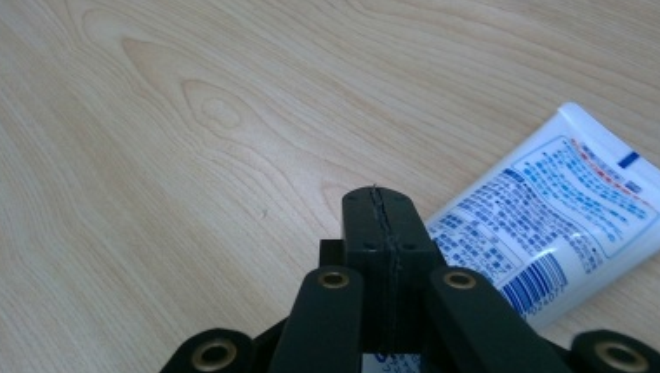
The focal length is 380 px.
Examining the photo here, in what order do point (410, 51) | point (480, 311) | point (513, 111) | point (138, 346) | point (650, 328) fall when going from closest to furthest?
point (480, 311)
point (650, 328)
point (138, 346)
point (513, 111)
point (410, 51)

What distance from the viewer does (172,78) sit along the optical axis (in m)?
0.197

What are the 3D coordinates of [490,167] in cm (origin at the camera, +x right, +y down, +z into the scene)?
(6.4, -0.8, 14.8)

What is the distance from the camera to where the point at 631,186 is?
0.129m

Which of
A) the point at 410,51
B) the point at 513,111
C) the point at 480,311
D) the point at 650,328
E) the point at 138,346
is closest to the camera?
the point at 480,311

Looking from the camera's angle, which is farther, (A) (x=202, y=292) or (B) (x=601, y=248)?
(A) (x=202, y=292)

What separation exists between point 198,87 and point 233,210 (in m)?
0.074

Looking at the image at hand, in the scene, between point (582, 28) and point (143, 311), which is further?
point (582, 28)

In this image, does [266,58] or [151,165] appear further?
[266,58]

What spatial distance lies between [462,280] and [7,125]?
0.234 m

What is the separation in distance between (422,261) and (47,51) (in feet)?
0.813

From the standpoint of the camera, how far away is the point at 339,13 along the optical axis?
202 millimetres

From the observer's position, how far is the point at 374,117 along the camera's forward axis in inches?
6.61

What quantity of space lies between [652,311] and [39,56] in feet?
1.020

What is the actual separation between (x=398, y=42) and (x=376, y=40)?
11mm

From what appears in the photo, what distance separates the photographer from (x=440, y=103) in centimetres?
16.6

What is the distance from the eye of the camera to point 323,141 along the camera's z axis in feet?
0.543

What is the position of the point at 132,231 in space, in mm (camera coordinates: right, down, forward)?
(-82, 19, 158)

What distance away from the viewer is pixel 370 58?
0.603 feet

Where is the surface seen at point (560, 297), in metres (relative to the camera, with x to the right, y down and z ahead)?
(0.074, 0.036, 0.117)

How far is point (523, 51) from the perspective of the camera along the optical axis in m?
0.173

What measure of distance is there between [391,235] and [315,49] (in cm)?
13.3

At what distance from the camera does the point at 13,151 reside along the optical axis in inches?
7.44
